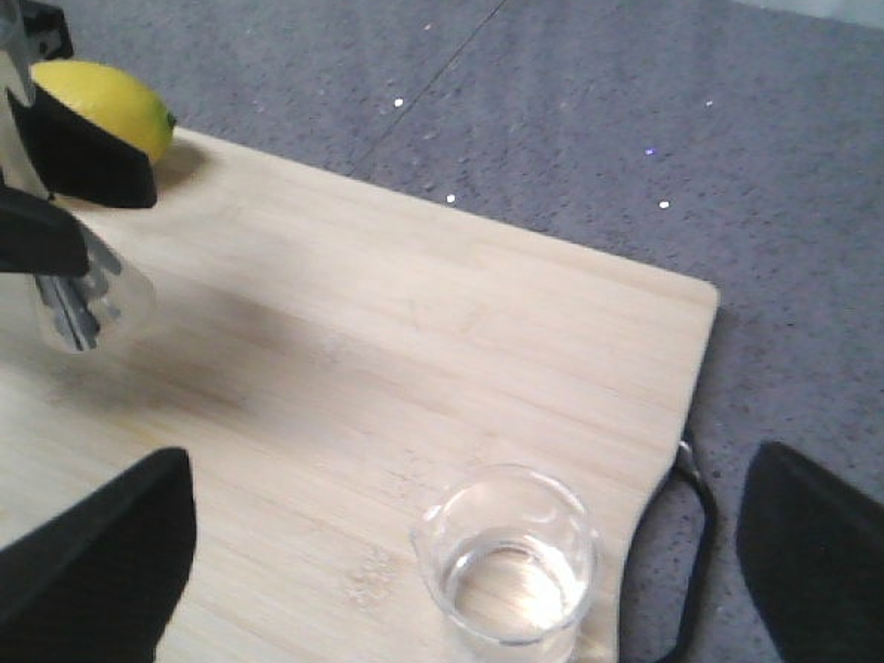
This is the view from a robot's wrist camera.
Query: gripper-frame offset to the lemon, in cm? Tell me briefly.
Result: That's 17.7 cm left, 4.1 cm up and 26.0 cm forward.
